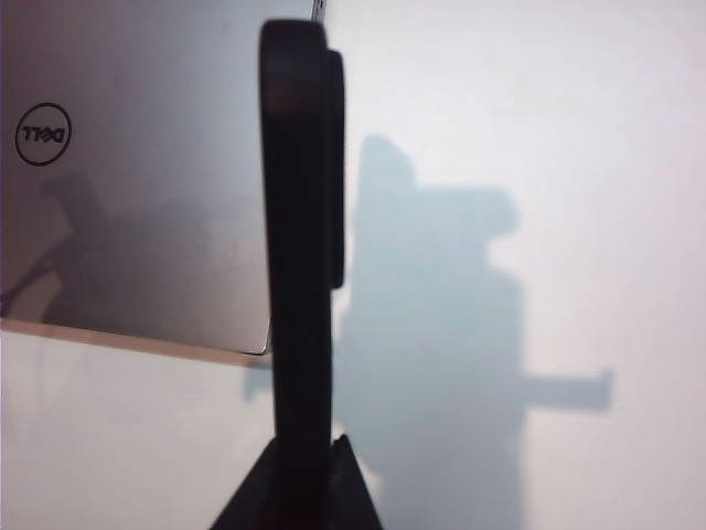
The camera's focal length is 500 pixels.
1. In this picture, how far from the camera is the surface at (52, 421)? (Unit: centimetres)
30.8
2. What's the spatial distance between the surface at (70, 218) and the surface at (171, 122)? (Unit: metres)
0.084
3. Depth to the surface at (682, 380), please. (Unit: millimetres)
250
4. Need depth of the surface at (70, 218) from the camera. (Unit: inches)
11.8
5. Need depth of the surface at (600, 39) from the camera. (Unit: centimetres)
27.8
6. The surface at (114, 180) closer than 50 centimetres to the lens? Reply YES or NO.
YES.
